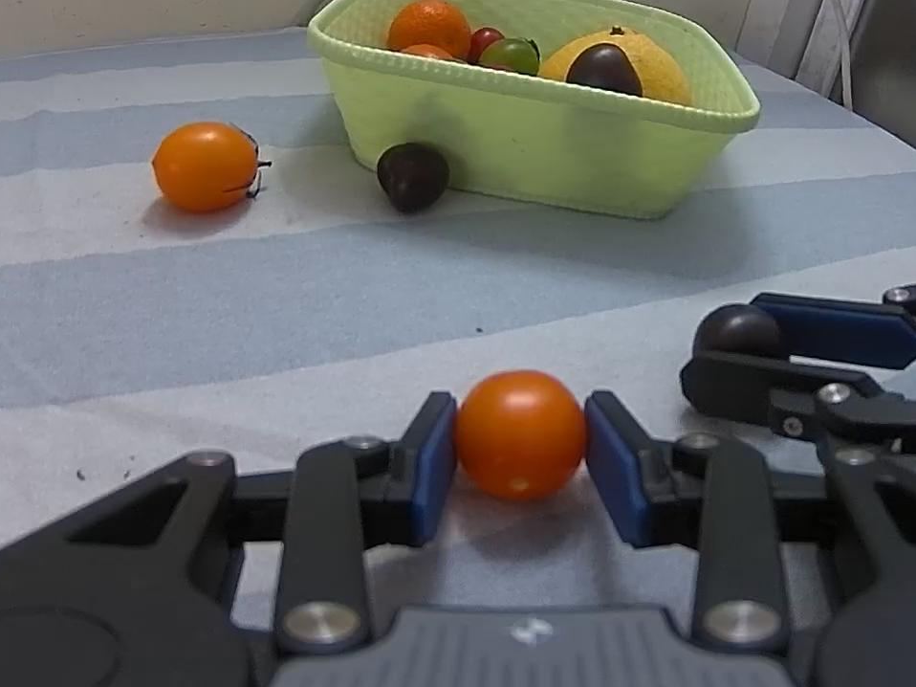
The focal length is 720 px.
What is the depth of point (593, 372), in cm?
20.1
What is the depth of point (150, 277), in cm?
19.4
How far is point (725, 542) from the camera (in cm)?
7.5
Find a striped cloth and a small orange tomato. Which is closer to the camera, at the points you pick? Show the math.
Striped cloth: pixel (36, 314), depth ≈ 16.9 cm
Small orange tomato: pixel (519, 433), depth ≈ 14.0 cm
Comparison: 14.0 < 16.9
Closer: small orange tomato
